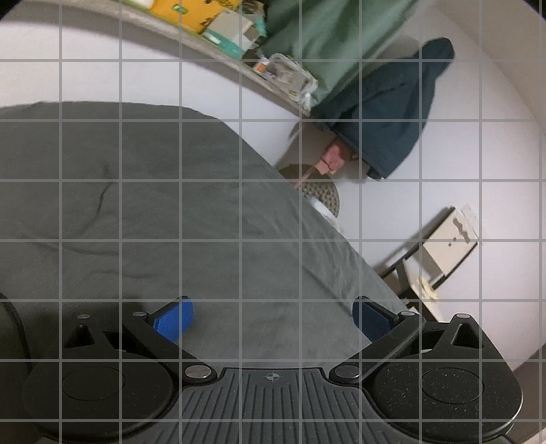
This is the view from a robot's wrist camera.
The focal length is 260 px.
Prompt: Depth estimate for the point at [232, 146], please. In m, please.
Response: Depth: 0.412 m.

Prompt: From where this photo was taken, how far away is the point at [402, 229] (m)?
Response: Close to 1.526 m.

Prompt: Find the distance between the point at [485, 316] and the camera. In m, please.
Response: Maybe 1.457 m.

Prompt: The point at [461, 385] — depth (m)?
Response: It's roughly 0.043 m from the lens.

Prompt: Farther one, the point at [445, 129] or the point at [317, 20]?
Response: The point at [445, 129] is further.

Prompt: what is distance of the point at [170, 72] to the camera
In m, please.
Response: The camera is 0.372 m from the point at [170, 72].

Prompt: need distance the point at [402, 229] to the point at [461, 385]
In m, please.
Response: I get 1.684 m.

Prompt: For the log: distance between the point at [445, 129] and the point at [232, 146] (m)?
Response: About 1.520 m, straight-line.

